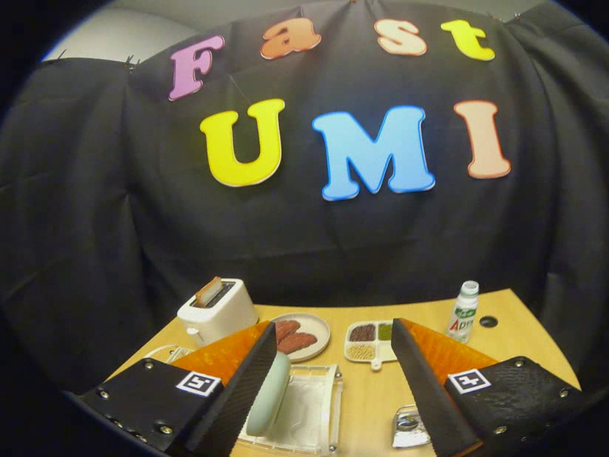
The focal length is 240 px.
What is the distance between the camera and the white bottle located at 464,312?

369 mm

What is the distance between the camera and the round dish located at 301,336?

557 mm

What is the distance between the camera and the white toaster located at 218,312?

519 mm

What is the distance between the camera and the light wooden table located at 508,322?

418 mm

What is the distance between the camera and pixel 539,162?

485 mm

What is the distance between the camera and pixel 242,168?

726 mm

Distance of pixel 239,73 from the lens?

637 mm

